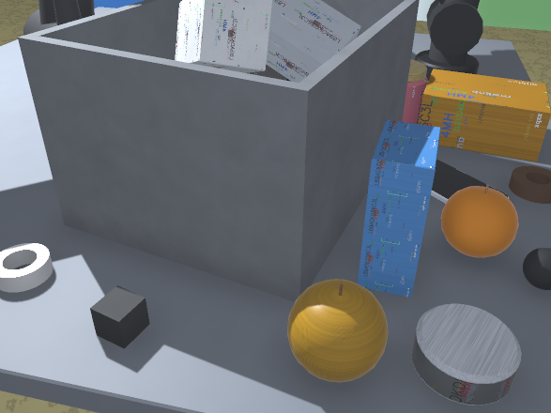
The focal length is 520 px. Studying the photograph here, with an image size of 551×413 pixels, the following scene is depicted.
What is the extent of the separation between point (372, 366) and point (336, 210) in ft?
0.621

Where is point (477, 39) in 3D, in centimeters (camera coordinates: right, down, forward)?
(39.3, -32.4, 97.8)

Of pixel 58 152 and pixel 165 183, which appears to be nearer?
pixel 165 183

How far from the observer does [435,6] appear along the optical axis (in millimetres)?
1021

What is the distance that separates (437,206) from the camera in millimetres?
655

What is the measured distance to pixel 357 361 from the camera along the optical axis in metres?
0.398

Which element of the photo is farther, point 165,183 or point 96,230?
point 96,230

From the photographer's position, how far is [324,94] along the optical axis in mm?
427

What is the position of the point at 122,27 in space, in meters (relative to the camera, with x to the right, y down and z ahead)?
(-0.178, -0.208, 0.601)

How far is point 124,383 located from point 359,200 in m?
0.345

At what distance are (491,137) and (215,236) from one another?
47.3 centimetres

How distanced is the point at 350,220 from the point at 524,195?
0.241m

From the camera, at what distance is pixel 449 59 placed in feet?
3.362

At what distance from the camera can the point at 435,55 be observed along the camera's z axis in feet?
3.407

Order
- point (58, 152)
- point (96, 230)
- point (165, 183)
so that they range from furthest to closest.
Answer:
point (96, 230) → point (58, 152) → point (165, 183)

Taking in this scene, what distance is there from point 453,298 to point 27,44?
483mm

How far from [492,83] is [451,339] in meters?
0.528

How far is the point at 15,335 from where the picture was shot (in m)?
0.481

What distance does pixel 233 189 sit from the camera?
47.5 centimetres

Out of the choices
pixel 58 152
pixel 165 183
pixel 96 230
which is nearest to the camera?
pixel 165 183

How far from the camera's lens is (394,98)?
69.9 cm

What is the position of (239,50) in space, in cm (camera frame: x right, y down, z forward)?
(-3.5, -15.1, 49.6)
